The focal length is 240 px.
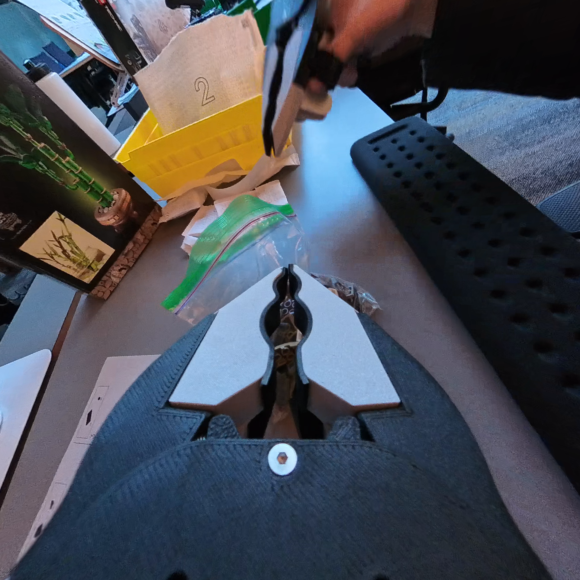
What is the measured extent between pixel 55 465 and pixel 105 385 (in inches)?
3.38

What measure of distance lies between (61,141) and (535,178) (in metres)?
1.504

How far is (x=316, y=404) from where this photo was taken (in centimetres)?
7.1

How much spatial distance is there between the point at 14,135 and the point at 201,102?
287 millimetres

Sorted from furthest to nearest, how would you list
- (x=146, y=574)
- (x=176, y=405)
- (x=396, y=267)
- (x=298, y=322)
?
(x=396, y=267)
(x=298, y=322)
(x=176, y=405)
(x=146, y=574)

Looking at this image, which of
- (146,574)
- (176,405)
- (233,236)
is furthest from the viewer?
(233,236)

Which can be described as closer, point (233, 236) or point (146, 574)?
point (146, 574)

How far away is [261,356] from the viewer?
7.8cm

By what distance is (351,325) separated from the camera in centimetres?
9.0

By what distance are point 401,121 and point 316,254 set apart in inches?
8.83

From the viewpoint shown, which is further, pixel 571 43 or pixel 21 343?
pixel 21 343

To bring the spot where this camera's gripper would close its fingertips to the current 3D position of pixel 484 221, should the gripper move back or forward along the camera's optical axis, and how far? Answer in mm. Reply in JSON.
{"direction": "forward", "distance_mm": 62}

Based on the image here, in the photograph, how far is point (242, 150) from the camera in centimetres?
39.6

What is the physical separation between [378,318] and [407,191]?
14.6 cm

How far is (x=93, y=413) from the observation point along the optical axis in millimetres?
283

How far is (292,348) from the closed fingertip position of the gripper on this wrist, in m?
0.066

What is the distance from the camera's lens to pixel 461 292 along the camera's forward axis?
196 millimetres

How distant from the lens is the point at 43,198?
31.1cm

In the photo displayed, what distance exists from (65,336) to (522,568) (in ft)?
1.699

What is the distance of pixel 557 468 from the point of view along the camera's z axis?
14.4cm

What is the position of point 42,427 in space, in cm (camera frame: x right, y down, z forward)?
(-30.3, 16.9, 29.8)

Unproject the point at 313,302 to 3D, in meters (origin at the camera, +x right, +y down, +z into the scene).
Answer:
(0.010, 0.005, 0.102)

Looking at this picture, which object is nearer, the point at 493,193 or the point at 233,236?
the point at 233,236

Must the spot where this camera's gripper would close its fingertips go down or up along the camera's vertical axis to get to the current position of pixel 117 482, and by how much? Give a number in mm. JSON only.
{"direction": "down", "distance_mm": 54}

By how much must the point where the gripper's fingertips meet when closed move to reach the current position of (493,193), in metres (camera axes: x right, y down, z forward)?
(0.188, -0.074, 0.072)

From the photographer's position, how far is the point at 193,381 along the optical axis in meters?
0.070

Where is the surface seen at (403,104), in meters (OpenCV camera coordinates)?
(0.458, -0.746, 0.982)
